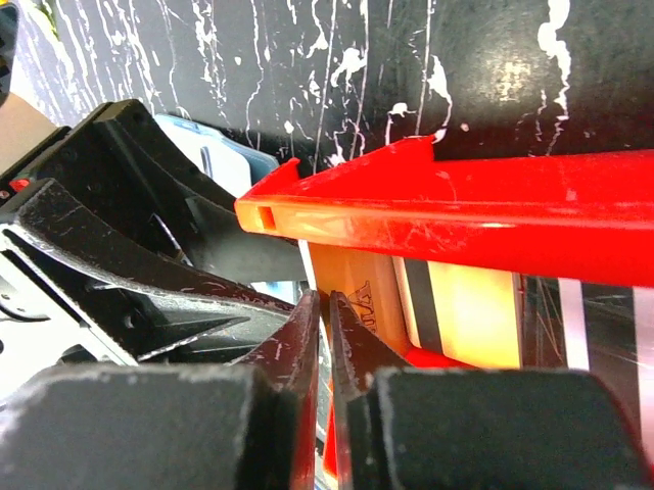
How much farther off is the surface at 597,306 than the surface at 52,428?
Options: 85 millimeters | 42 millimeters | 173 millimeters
85 millimeters
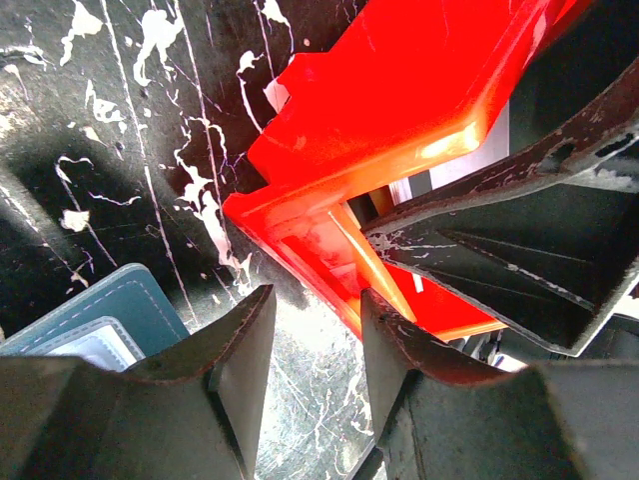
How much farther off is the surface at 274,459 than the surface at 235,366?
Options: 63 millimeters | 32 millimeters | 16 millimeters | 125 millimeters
125 millimeters
